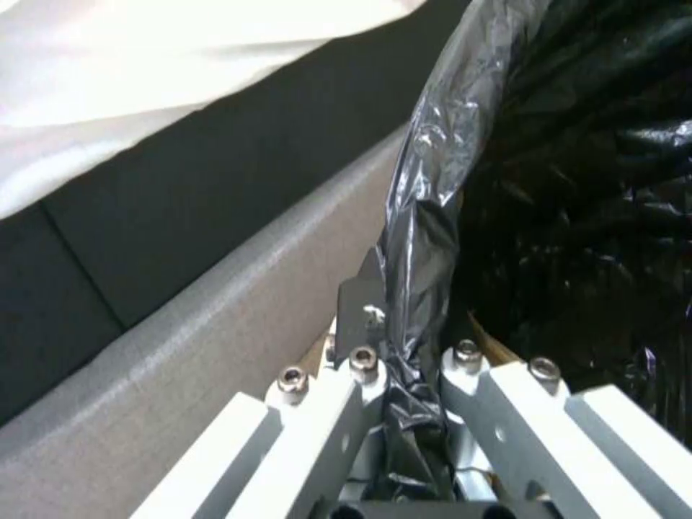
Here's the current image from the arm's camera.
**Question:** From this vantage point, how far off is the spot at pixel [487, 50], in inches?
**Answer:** Approximately 4.4 inches.

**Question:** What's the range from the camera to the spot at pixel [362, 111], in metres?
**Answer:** Around 0.441 metres.

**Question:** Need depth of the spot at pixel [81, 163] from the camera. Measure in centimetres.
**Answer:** 24.1 centimetres from the camera.

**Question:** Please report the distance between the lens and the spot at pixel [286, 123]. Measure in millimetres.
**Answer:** Looks like 374 millimetres.

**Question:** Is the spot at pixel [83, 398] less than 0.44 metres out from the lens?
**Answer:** yes

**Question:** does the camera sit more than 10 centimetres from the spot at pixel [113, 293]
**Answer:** yes

